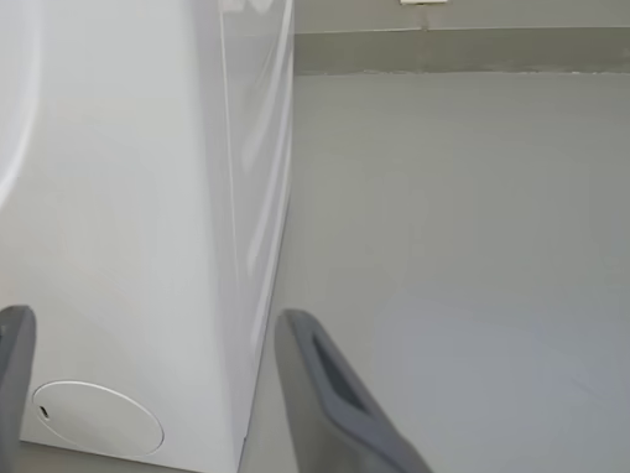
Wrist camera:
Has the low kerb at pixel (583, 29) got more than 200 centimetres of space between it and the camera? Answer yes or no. no
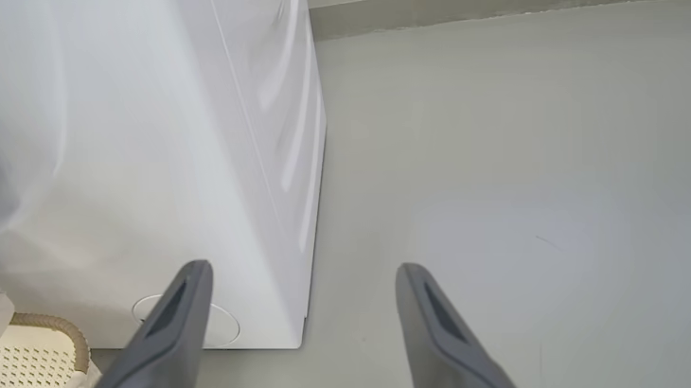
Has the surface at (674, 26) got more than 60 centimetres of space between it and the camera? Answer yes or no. yes
